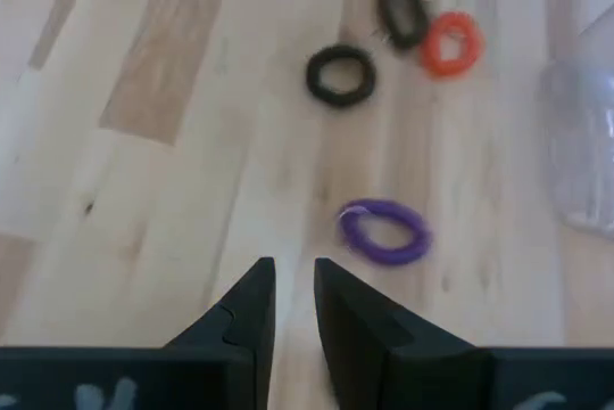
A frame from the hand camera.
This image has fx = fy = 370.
Scanning the photo bottom row first and moving up, which gets encountered earlier, the purple keychain seen at (x=388, y=210) or the black keychain seen at (x=406, y=39)?
The purple keychain.
Is the pixel column number of the black keychain seen at (x=406, y=39) higher than that of the image's centre column?
Yes.
